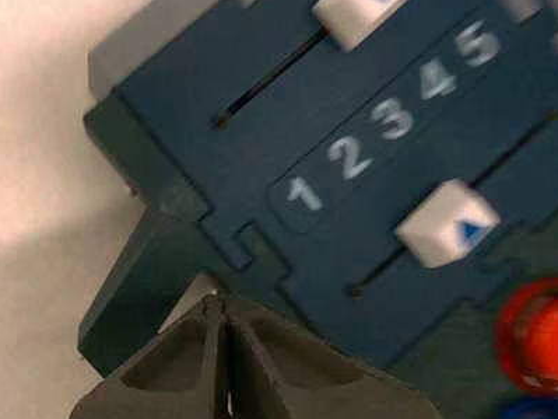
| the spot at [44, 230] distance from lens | 218 millimetres. |
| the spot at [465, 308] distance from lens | 170 millimetres. |
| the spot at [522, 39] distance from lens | 169 millimetres. |
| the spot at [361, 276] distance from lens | 160 millimetres. |
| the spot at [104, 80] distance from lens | 141 millimetres. |
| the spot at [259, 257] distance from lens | 152 millimetres. |
